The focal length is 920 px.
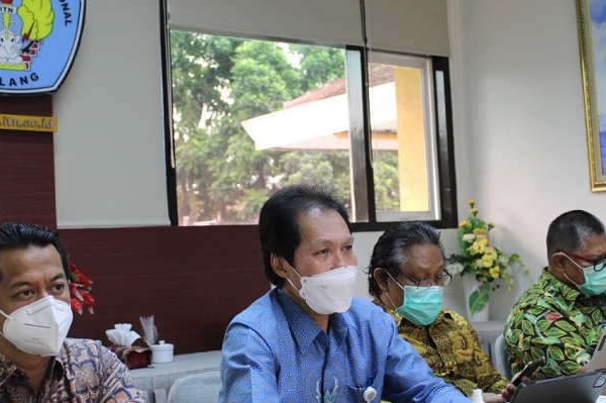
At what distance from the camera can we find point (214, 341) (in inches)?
178

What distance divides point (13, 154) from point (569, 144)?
9.61ft

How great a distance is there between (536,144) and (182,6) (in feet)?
7.02

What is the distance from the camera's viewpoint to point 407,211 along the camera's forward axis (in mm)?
5446

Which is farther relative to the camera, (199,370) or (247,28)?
(247,28)

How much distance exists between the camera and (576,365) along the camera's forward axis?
2.81m

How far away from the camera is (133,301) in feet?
14.0

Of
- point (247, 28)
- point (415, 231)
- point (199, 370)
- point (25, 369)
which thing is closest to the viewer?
point (25, 369)

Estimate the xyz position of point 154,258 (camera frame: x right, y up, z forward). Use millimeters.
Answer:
(-704, -268, 4351)

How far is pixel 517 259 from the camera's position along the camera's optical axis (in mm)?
5212

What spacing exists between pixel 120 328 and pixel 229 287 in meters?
0.74

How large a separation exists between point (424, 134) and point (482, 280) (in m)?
0.97

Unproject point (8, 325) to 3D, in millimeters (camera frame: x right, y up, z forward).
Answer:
(-648, -274, 2037)

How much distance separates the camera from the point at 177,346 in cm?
438

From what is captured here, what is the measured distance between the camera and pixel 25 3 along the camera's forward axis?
4000 mm

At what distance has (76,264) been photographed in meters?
4.10

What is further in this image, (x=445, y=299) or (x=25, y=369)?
(x=445, y=299)

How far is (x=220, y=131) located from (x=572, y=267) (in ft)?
7.99

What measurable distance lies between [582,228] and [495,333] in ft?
5.84

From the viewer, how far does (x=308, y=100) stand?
204 inches

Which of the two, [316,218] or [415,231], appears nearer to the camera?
[316,218]

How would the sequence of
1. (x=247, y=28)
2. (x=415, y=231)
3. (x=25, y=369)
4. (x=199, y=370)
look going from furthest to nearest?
(x=247, y=28), (x=199, y=370), (x=415, y=231), (x=25, y=369)

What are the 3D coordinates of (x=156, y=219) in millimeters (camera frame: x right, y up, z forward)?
(-698, -87, 4382)
